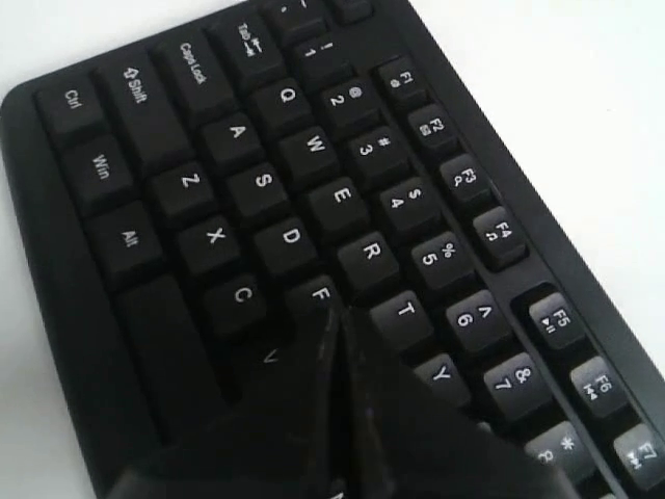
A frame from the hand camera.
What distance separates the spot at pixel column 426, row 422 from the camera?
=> 0.069 m
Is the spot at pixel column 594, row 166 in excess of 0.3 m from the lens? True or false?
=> False
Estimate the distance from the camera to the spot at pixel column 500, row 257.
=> 0.145 m
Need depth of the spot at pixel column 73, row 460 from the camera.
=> 0.140 m
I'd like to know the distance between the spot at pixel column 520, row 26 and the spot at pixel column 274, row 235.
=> 0.131 m
